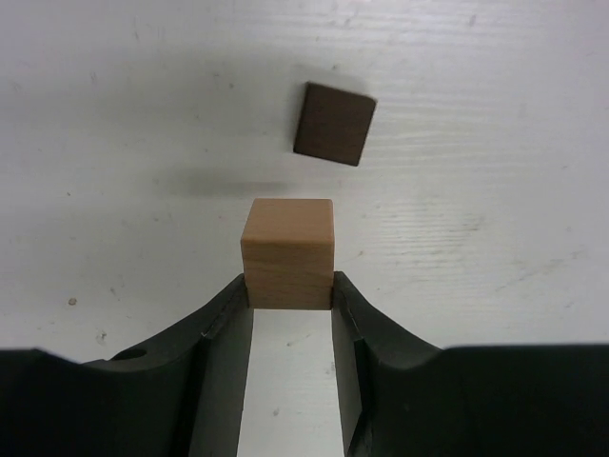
Q: If each object's y is its pixel distance from the top edge of the image, which is farther from zero, the dark brown cube seen at [333, 125] or the short tan block seen at [287, 239]?
A: The short tan block.
Q: If each object's y is its pixel distance from the top edge of the image, which is nearer zero, the dark brown cube seen at [333, 125] or the short tan block seen at [287, 239]?
A: The dark brown cube.
